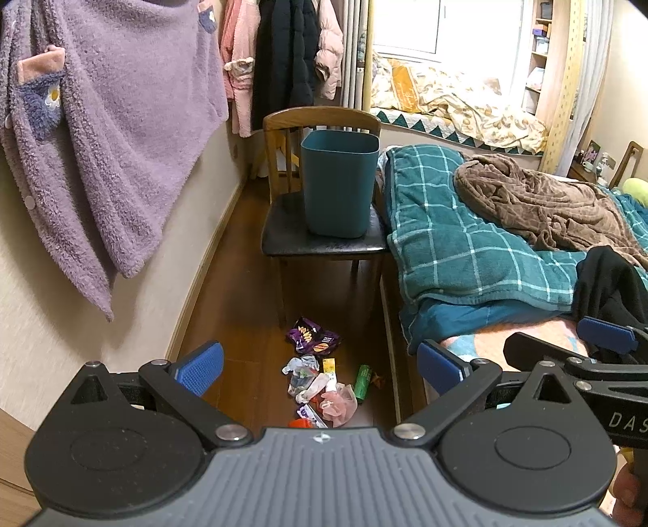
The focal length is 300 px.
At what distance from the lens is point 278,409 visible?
966 millimetres

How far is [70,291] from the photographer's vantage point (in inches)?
20.12

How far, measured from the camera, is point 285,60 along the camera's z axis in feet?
3.86

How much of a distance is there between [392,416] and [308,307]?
582 mm

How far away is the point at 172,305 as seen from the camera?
1.09 metres

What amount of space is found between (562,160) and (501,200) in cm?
169.8

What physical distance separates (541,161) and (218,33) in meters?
2.53

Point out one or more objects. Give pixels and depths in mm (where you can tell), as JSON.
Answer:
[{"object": "teal checked blanket", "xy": [458, 243], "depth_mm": 722}, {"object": "teal waste bin", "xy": [339, 183], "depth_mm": 804}, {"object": "brown throw", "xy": [547, 203]}, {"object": "small yellow packet", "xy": [329, 365], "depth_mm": 1052}, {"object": "green tube", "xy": [363, 377], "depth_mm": 1015}, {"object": "purple fleece robe", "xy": [114, 134], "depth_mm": 448}]

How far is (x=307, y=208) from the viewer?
901 millimetres

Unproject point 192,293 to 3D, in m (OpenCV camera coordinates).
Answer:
(-0.572, 0.105, 1.269)

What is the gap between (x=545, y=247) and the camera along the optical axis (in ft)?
2.37

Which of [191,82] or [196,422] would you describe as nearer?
[196,422]

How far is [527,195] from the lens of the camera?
3.192ft

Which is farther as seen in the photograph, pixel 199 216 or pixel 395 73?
pixel 395 73

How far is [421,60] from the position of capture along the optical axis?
80.19 inches

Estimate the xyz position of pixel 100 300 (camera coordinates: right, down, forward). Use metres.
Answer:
(-0.428, 0.060, 0.473)

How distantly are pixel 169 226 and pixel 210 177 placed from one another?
497 millimetres

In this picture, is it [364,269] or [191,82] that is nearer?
[191,82]
